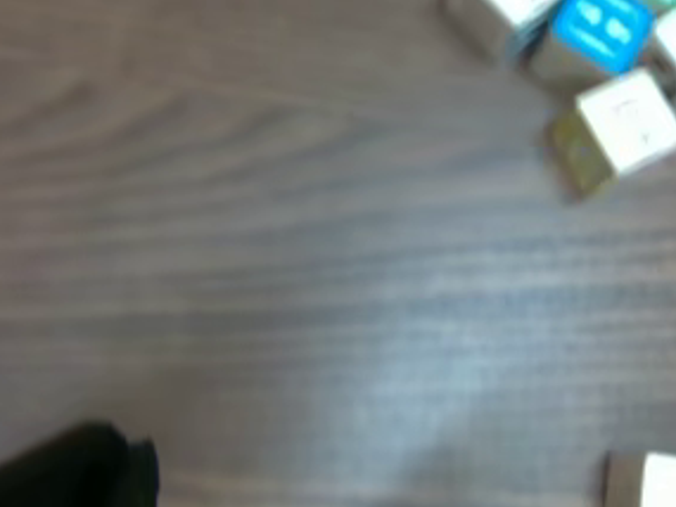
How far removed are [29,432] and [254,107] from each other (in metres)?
0.119

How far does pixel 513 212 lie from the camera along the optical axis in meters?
0.268

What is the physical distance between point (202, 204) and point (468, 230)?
88 millimetres

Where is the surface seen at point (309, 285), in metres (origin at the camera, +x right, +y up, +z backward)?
(-0.008, -0.010, -0.261)

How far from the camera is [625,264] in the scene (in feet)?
0.871

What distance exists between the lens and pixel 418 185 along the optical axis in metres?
0.269

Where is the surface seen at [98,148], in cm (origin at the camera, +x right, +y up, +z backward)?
(-7.5, 3.5, -26.8)

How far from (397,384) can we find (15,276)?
0.120 m

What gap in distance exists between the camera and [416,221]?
10.49 inches

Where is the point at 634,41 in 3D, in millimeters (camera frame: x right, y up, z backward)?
(102, 74, -251)

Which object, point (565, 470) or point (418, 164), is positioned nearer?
point (565, 470)

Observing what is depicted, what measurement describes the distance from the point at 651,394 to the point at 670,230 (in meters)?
0.061

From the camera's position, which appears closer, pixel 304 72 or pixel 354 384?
pixel 354 384

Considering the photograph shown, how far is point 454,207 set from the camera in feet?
0.879

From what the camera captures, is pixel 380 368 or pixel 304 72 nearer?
pixel 380 368

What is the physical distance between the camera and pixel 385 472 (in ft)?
0.819

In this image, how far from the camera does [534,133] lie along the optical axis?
0.275 metres

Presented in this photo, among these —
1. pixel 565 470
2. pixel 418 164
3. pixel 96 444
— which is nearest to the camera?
pixel 96 444

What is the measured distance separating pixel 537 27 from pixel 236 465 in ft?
0.580

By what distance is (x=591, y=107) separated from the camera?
246mm

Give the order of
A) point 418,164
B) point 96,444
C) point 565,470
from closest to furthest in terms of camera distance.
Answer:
point 96,444, point 565,470, point 418,164

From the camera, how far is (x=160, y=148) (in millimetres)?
269
